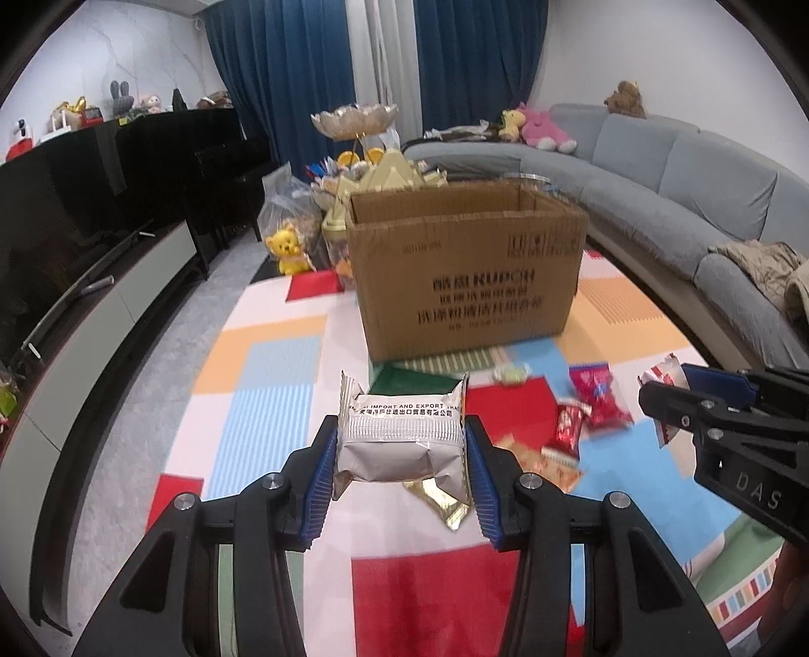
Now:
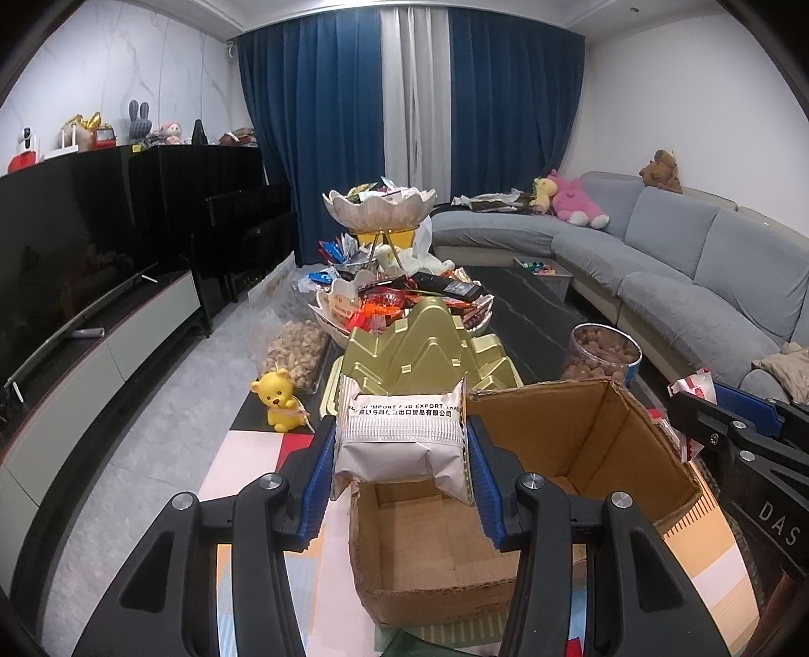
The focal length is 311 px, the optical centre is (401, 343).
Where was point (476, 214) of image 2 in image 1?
[446, 144]
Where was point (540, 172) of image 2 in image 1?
[509, 105]
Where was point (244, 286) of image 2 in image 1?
[235, 234]
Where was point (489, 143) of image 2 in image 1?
[457, 81]
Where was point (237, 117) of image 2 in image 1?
[210, 83]
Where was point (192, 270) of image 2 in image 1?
[186, 220]
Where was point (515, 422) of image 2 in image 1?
[452, 208]
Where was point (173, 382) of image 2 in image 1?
[178, 321]
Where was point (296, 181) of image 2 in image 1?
[273, 133]
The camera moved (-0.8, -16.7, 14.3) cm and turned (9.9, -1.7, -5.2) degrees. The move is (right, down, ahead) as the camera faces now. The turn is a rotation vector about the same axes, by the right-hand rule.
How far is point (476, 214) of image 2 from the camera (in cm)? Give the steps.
Match in image 1: (446, 144)
Lens distortion: too large to triangulate
Estimated depth ≈ 181.4 cm
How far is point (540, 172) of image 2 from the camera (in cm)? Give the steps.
Match in image 1: (509, 105)
Lens distortion: too large to triangulate
Estimated depth ≈ 220.5 cm
